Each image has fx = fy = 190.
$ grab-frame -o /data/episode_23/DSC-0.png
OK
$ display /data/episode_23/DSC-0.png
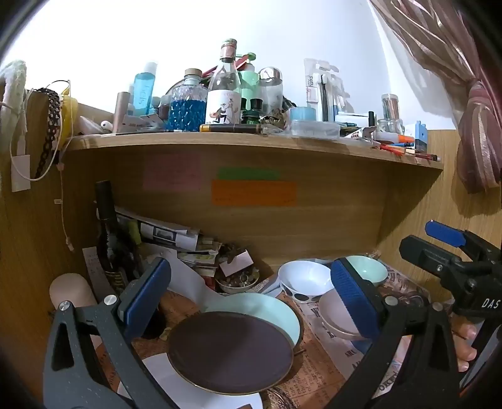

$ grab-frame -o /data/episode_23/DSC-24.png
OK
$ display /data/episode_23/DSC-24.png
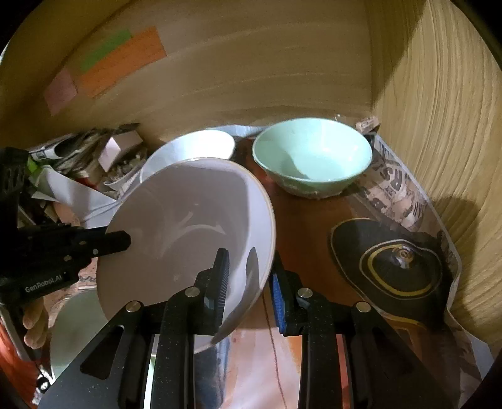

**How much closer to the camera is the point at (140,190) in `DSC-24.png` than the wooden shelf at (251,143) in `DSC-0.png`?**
5.1 centimetres

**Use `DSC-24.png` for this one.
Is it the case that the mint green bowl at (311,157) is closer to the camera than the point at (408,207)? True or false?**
False

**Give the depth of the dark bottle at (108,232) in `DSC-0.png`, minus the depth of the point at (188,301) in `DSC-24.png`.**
15.4 centimetres

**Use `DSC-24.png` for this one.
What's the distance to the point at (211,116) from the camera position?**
30.2 centimetres

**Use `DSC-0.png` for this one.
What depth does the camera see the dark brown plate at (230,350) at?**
24.5 centimetres

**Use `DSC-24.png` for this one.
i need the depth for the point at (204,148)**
29.9 centimetres

